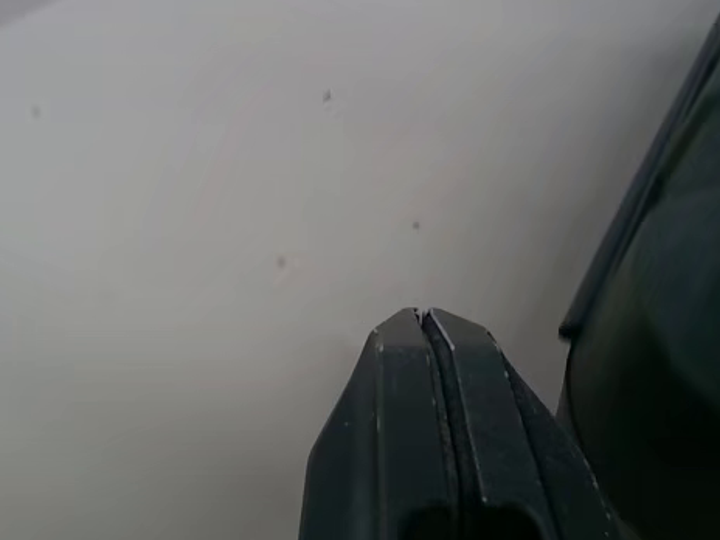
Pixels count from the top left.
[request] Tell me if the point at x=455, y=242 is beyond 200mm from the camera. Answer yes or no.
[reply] no
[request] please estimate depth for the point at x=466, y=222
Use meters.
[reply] The camera is 0.148m from the point at x=466, y=222.
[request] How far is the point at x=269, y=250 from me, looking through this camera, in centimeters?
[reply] 15.2cm or so.
